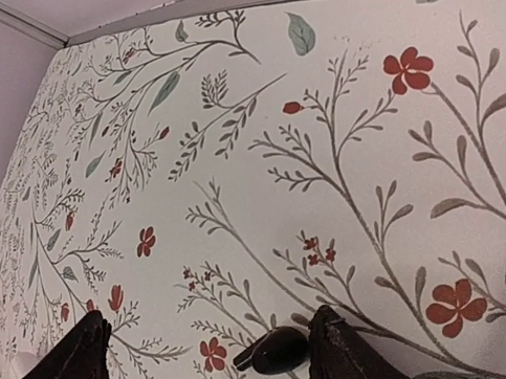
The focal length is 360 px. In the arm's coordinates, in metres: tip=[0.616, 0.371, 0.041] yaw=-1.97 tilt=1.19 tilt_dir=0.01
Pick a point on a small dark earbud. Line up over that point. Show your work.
Small dark earbud: pixel (282, 349)
Going straight down, the gripper lands at: (268, 326)
Offset right in the image ≈ 0.011 m
Offset up in the image ≈ -0.008 m
Image right, in the arm's axes = (cos(yaw), sin(yaw)) = (cos(-1.97), sin(-1.97)) = (-0.389, -0.921)
Image up, in the arm's axes = (-sin(yaw), cos(yaw)) = (0.921, -0.389)
Move = offset right × image right + offset up × image up = 0.011 × (-0.389, -0.921) + (-0.008) × (0.921, -0.389) = (-0.012, -0.007) m
New position = tip + move = (0.616, 0.371) + (-0.012, -0.007) = (0.604, 0.364) m
Distance to move = √((-0.012)² + (-0.007)²) = 0.014 m
Lined up to begin with (within 0.02 m)? 0.014 < 0.02, so yes
